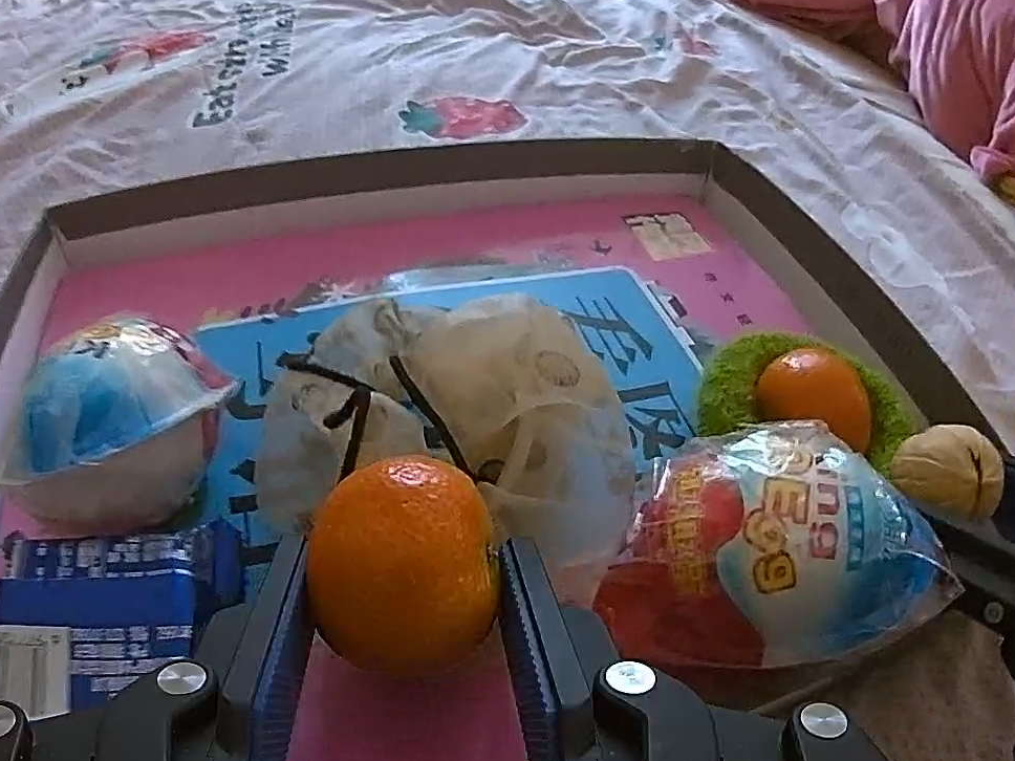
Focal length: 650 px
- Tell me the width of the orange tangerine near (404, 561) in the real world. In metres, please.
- About 0.032 metres
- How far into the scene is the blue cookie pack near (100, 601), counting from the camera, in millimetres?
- About 120 millimetres
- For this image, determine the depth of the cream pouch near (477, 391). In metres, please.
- About 0.134 metres
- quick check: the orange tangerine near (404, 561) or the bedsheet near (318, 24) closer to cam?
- The orange tangerine
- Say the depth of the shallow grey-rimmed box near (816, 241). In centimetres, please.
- About 21.7 centimetres
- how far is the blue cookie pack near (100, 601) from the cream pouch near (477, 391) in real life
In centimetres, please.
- About 9.2 centimetres
